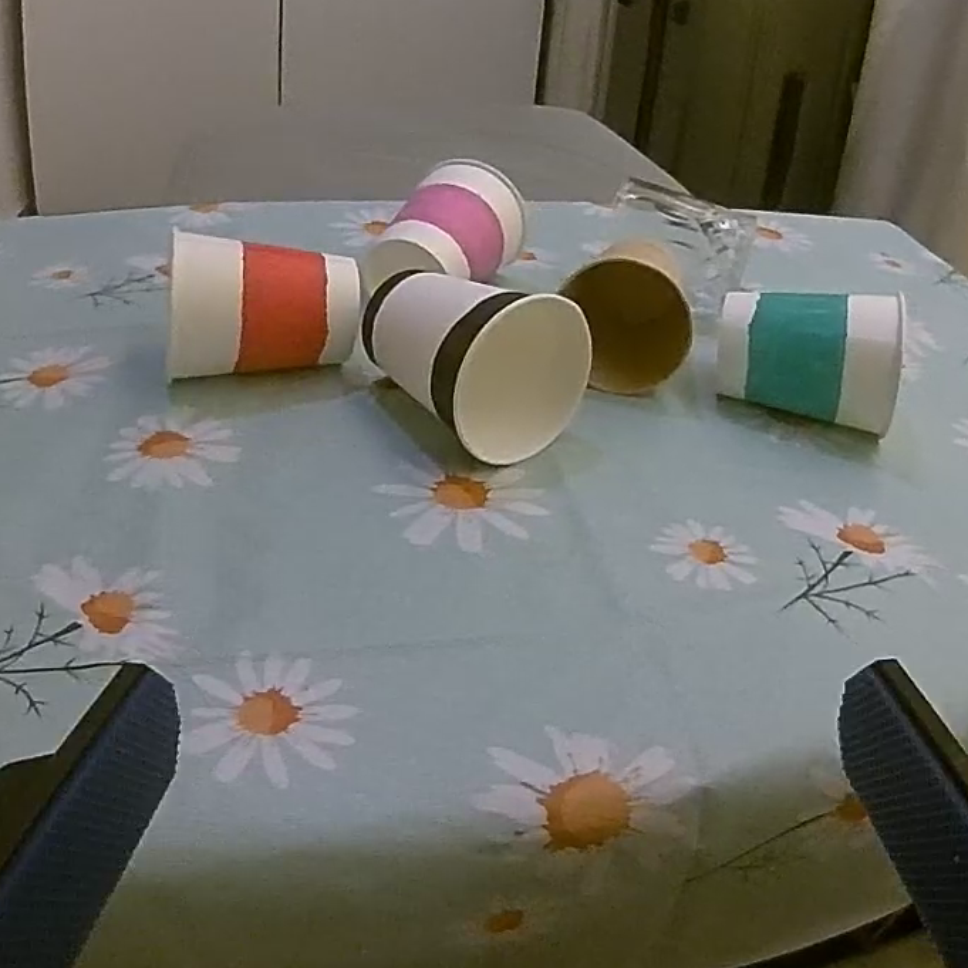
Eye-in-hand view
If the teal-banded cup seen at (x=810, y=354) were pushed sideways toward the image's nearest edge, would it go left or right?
right
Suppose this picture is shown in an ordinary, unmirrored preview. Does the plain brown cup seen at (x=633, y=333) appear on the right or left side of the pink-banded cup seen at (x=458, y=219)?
right
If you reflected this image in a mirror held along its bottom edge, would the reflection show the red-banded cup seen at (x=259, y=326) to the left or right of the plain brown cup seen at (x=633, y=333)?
left
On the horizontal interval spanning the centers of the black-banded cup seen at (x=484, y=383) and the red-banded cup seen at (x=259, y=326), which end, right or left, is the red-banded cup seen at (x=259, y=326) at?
left
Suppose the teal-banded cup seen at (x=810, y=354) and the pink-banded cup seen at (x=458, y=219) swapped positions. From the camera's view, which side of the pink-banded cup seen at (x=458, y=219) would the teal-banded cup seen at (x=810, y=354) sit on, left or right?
left
